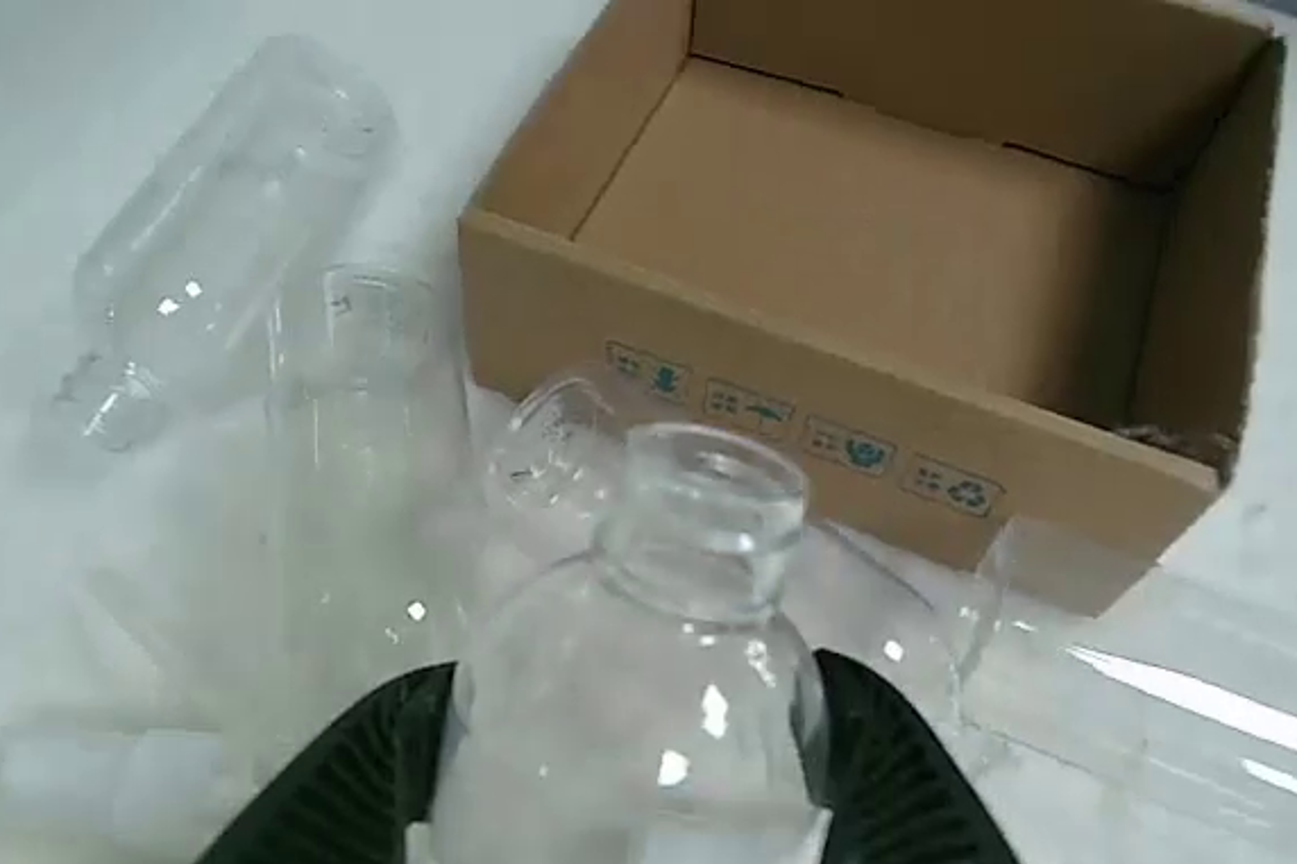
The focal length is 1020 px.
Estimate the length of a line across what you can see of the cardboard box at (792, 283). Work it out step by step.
True size ≈ 16.7 cm
Edge pixels: (463, 283), (1257, 283)
Size in the image = 1257 − 463 = 794 px
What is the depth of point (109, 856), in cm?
19.0
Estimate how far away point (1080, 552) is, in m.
0.21
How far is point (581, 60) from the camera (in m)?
0.24
